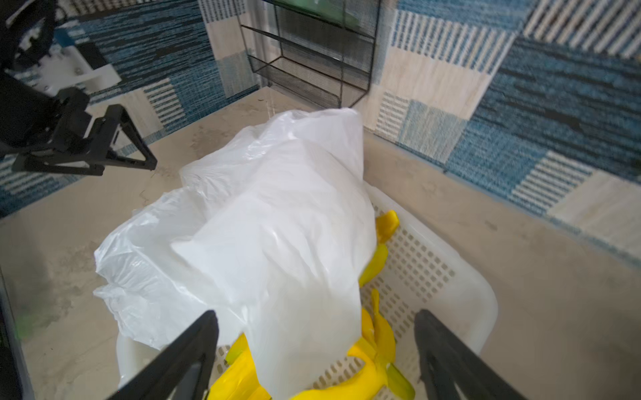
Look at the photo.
In this photo, the way the plastic bag seen at (254, 245) must go, left or right, to reach the white basket seen at (426, 278) is right.
the depth move for the white basket seen at (426, 278) to reach the plastic bag seen at (254, 245), relative to the camera, is closer
